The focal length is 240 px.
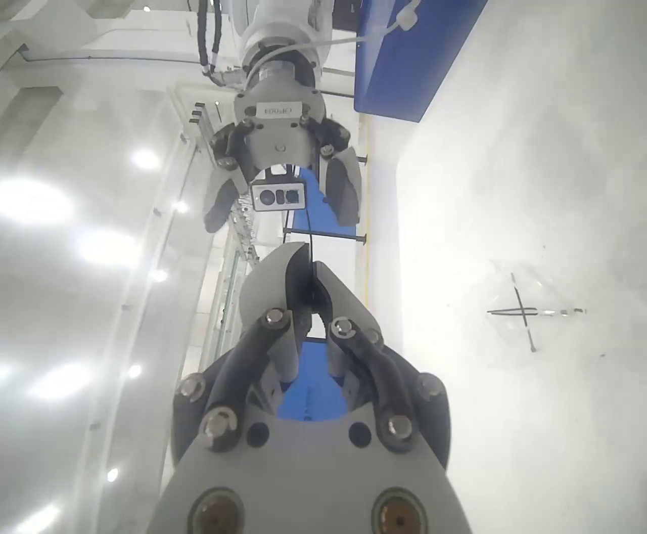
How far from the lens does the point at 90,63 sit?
3761 millimetres

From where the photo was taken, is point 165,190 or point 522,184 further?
point 165,190

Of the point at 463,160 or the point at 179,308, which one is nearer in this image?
the point at 463,160

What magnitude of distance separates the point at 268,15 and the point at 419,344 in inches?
21.48

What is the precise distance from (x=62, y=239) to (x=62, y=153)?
5.292ft

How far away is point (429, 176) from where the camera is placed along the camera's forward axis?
1.725ft

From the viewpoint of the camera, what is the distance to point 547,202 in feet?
0.84

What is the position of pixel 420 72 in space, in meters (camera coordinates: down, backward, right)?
(-0.463, -0.548, 0.251)

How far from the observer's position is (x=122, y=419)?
3.64 m

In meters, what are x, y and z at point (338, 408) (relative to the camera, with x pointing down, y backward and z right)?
(1.664, -2.803, 0.281)

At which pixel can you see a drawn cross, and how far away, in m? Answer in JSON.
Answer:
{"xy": [522, 311], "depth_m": 0.273}

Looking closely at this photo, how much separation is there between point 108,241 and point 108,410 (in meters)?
2.69

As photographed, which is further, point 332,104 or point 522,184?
point 332,104

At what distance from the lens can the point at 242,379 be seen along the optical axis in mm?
70

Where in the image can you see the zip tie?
(310,244)

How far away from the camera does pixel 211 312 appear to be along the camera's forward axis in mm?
5586

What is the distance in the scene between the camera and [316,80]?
21.3 cm

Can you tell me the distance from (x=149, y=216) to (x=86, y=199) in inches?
38.49

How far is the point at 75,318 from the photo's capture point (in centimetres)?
346.9
